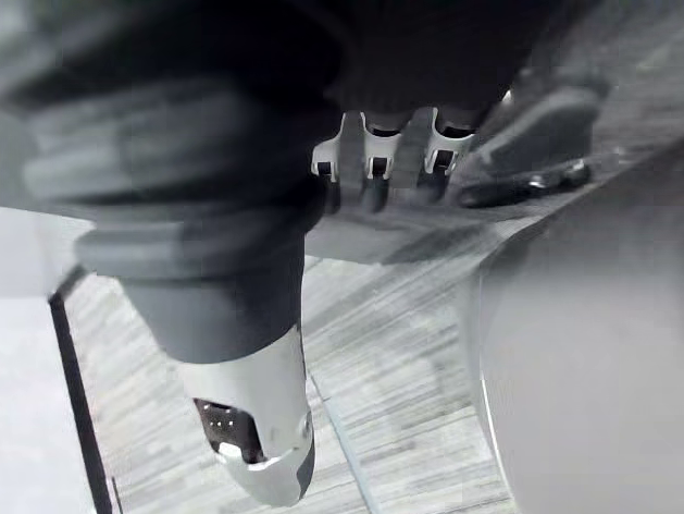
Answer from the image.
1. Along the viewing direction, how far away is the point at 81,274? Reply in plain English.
I'd estimate 1.189 m.
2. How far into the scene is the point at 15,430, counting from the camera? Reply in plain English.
The depth is 0.959 m.
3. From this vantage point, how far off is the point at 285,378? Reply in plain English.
I'd estimate 0.066 m.
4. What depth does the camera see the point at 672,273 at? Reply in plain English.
About 0.107 m.
